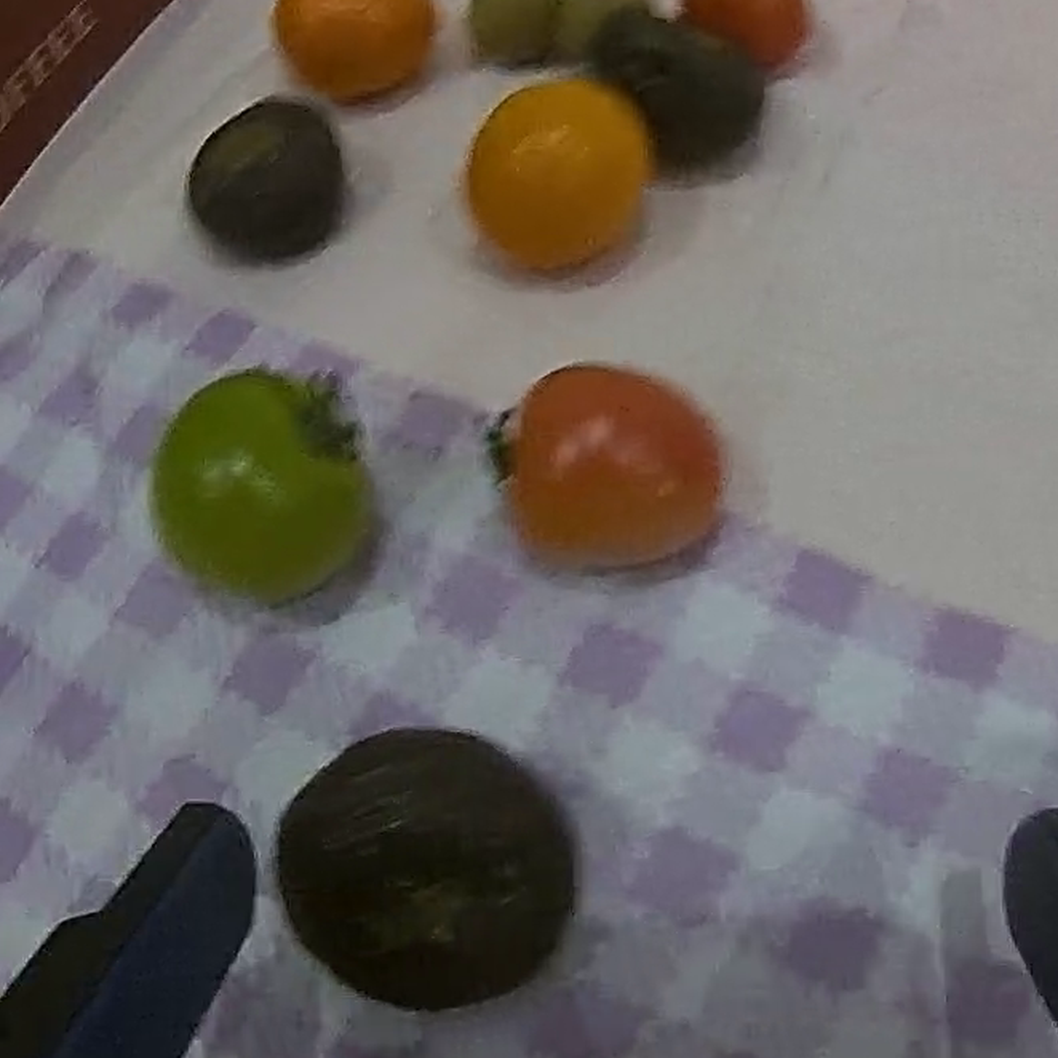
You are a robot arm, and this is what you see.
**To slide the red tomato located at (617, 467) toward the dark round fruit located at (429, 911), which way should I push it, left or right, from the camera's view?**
left

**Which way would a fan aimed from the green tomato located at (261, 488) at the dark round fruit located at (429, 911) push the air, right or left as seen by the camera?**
right

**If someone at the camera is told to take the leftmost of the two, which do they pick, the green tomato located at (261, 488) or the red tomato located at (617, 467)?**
the green tomato

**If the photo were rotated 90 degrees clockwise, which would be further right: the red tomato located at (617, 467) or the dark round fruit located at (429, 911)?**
the red tomato

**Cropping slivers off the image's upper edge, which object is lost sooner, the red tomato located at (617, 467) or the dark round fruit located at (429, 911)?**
the red tomato

